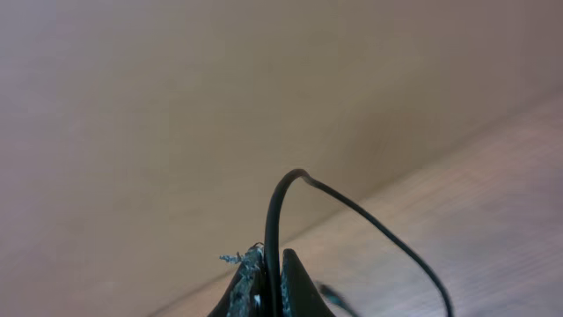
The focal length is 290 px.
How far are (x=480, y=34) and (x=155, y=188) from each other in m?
0.382

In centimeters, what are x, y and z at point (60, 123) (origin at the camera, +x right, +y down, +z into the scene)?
(-20.2, -3.1, 26.0)

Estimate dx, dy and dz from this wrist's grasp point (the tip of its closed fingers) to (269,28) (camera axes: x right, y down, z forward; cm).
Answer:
(-0.8, -14.5, 14.9)

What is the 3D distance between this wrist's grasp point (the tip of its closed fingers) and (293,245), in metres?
0.350

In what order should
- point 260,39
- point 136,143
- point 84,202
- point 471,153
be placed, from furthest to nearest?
point 471,153, point 84,202, point 136,143, point 260,39

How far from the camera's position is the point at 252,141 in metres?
0.312

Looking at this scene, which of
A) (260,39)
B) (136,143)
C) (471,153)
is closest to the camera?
(260,39)

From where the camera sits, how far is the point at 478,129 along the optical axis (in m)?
0.364

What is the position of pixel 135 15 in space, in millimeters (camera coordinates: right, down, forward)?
(-112, -110, 219)

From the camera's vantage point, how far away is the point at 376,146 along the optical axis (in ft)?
1.145

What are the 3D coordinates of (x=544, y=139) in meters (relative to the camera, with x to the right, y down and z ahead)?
(0.309, -0.020, 0.329)

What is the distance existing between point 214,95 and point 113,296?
37.7 cm

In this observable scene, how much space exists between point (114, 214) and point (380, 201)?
34.2 centimetres

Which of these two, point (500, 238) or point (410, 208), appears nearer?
point (500, 238)

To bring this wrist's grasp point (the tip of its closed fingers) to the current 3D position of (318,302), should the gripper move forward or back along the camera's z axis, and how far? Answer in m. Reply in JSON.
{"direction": "back", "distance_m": 0.033}

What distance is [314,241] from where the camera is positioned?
0.414 meters

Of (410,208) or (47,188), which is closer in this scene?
(47,188)

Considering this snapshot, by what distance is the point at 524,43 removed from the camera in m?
0.298

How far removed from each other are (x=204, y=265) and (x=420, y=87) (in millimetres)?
380

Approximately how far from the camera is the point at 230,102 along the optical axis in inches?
11.00

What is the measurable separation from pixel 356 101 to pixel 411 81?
0.061 m

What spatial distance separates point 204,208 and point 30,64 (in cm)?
22.0

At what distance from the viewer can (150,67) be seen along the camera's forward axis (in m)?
0.245

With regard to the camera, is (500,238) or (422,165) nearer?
(500,238)

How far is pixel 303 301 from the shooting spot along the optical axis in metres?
0.061

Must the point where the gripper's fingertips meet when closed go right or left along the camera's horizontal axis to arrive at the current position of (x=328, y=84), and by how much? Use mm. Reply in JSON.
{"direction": "right", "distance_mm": 50}

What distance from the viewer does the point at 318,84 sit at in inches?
11.22
